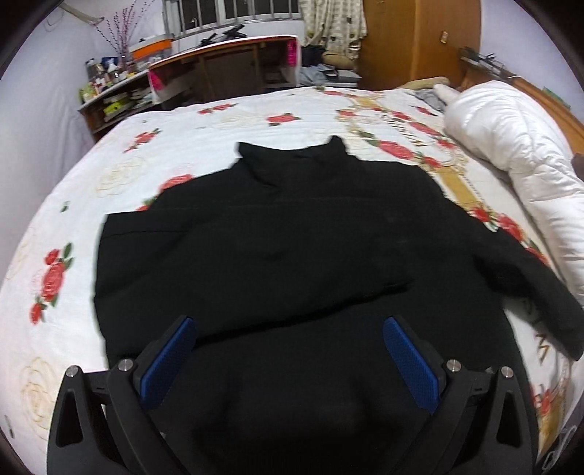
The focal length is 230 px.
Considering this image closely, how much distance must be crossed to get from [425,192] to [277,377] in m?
0.32

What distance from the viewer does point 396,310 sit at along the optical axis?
0.20 meters

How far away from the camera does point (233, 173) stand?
326 mm

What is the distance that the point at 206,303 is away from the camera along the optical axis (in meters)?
0.19

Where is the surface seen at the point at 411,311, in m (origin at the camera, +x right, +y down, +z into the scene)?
(0.123, 0.060, 0.194)

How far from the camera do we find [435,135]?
55.7 cm

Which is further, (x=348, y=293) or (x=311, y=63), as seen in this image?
(x=311, y=63)

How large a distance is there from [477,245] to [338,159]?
0.24 metres

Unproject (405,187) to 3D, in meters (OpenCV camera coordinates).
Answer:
(0.178, -0.096, 0.300)

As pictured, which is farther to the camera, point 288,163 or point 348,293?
point 288,163

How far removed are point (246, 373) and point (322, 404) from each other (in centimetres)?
6.9

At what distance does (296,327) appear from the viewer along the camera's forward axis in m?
0.19

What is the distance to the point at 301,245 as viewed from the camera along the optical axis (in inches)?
8.67

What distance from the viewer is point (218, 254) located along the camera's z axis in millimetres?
211

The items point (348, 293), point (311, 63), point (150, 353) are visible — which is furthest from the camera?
point (311, 63)

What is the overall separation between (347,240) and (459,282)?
150 mm

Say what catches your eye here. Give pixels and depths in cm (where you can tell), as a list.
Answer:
- wardrobe (420, 40)
- black jacket (292, 256): 21.6 cm
- desk (226, 69): 107.6 cm
- white duvet (511, 146)

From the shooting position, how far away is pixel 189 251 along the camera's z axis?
21.5 centimetres
